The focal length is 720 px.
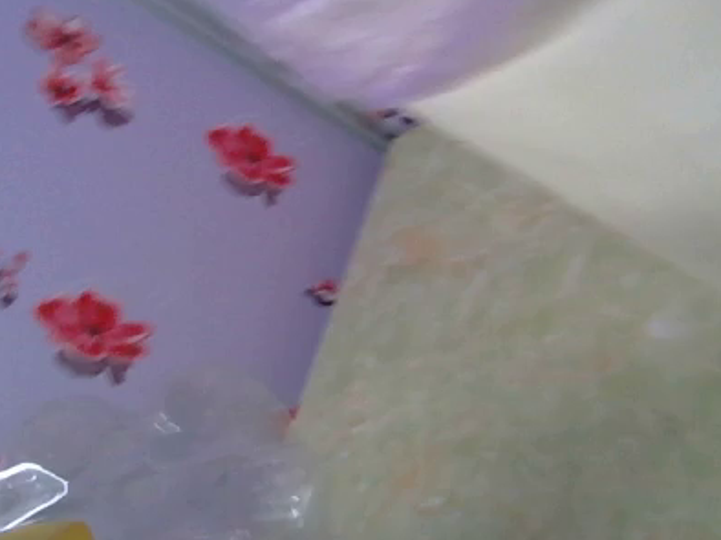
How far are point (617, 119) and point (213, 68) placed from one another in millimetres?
811

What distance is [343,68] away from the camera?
16.2cm

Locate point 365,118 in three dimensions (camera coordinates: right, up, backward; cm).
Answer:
(0.8, 20.2, -95.5)

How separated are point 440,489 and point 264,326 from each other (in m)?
0.405

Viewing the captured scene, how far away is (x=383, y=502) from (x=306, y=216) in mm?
440

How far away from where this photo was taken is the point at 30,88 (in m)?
0.795

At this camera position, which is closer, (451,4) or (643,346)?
(451,4)

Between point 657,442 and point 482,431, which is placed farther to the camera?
point 482,431

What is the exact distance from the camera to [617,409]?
0.413 metres

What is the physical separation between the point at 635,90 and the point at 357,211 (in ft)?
2.729

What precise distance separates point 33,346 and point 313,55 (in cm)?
69.0

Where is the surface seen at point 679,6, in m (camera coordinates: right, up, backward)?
(0.055, 0.045, -0.117)

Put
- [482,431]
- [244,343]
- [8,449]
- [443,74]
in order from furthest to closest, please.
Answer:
[244,343] > [8,449] > [482,431] > [443,74]

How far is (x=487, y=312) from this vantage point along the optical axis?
0.575 metres

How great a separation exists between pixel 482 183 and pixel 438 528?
1.052 feet

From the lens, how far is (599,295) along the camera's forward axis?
47.0 cm

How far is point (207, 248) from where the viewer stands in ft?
2.826

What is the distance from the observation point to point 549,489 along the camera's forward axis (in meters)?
0.433

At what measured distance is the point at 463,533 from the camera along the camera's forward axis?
1.588 feet

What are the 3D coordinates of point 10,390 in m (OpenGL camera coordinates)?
(-0.347, -0.120, -0.748)

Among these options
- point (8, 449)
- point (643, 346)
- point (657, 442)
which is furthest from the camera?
point (8, 449)

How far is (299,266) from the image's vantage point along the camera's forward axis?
2.993ft

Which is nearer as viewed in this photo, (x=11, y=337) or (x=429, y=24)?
(x=429, y=24)
